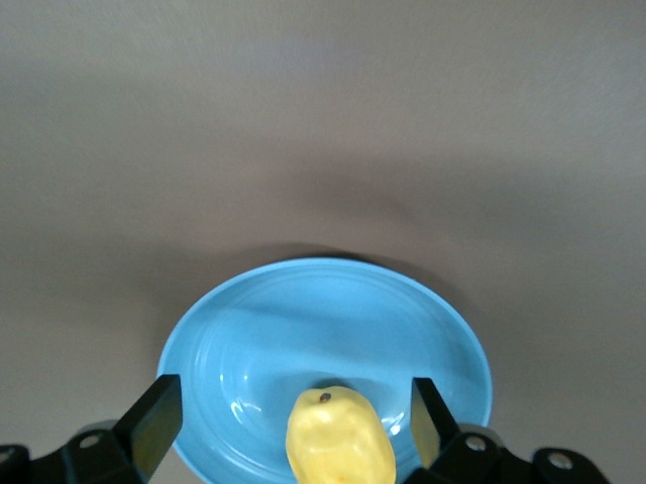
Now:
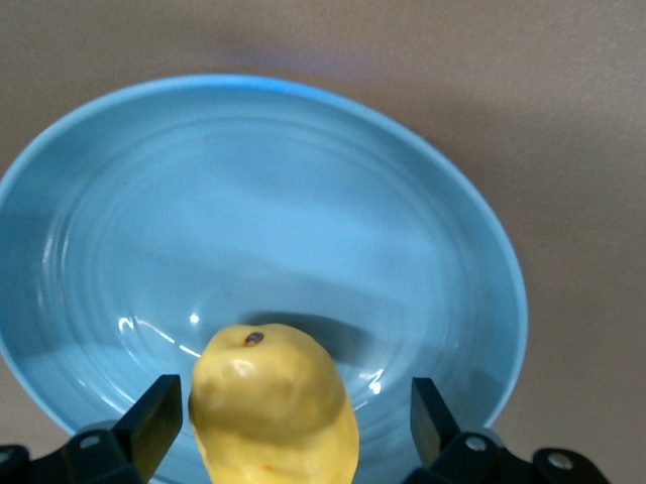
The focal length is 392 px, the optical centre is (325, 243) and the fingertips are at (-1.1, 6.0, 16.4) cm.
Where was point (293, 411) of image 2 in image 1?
[356, 440]
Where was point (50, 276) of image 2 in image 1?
[191, 380]
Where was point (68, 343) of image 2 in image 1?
[200, 423]
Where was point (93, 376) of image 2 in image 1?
[217, 443]
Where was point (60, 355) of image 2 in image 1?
[196, 432]
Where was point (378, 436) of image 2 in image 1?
[405, 460]
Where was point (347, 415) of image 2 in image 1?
[386, 442]
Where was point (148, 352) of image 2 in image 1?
[251, 421]
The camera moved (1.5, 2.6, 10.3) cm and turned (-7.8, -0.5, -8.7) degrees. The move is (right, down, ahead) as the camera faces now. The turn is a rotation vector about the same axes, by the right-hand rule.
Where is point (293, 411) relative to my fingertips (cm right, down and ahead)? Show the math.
In image 1: (356, 440)
Lens distortion: small
With the camera's turn undone = (356, 440) rotated by (7.8, 0.5, 8.7) degrees = (333, 380)
Disparity in x = 333 - 293 = 40 px
Pixels from centre = 333 - 325 = 8 px
Depth = (focal length · move right - pixels from centre · move ahead) / disparity = (392 · 1.5 - 8 · 10.3) / 40 = (588 - 82.4) / 40 = 505.6 / 40 = 12.6 cm
Right of the camera = (x - centre x) · depth / focal length = (293 - 325) · 12.6 / 392 = -1.0 cm
Down from the camera = (y - centre y) · depth / focal length = (411 - 243) · 12.6 / 392 = 5.4 cm
From the fingertips = (right, down, depth) - fingertips = (-1.0, 5.4, 12.6) - (-1.1, 6.0, 16.4) = (0.1, -0.6, -3.8) cm
Is that point where the fingertips would close? maybe
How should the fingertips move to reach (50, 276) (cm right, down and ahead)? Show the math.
In image 1: (191, 380)
Lens distortion: small
With the camera's turn undone = (191, 380) rotated by (7.8, 0.5, 8.7) degrees = (185, 302)
Disparity in x = 185 - 50 = 135 px
Pixels from centre = 185 - 325 = -140 px
Depth = (focal length · move right - pixels from centre · move ahead) / disparity = (392 · 1.5 - (-140) · 10.3) / 135 = (588 - (-1442)) / 135 = 2030 / 135 = 15.0 cm
Right of the camera = (x - centre x) · depth / focal length = (50 - 325) · 15.0 / 392 = -10.5 cm
Down from the camera = (y - centre y) · depth / focal length = (276 - 243) · 15.0 / 392 = 1.3 cm
From the fingertips = (right, down, depth) - fingertips = (-10.5, 1.3, 15.0) - (-1.1, 6.0, 16.4) = (-9.4, -4.7, -1.4) cm
Is that point where the fingertips would close? no
